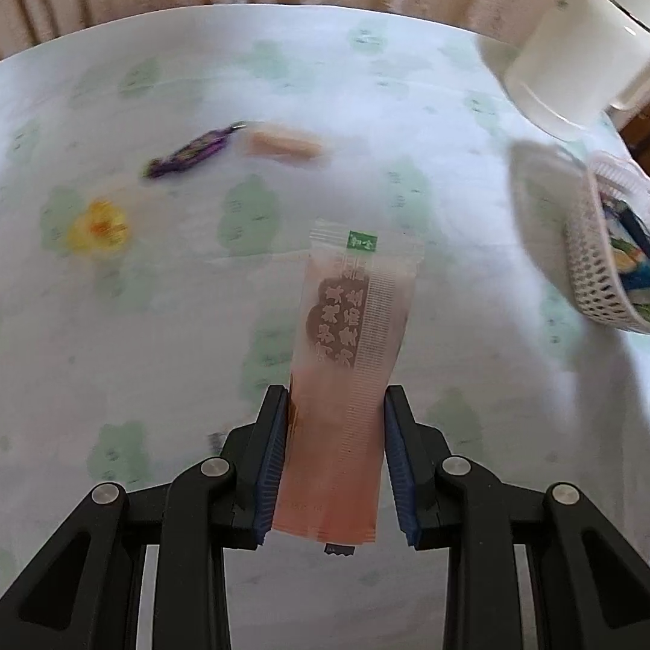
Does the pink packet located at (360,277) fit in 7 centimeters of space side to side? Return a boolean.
true
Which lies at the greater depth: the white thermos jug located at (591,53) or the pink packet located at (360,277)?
For the white thermos jug located at (591,53) versus the pink packet located at (360,277), the deeper object is the white thermos jug.
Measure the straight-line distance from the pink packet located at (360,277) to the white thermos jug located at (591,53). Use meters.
The white thermos jug located at (591,53) lies at a distance from the pink packet located at (360,277) of about 0.360 meters.
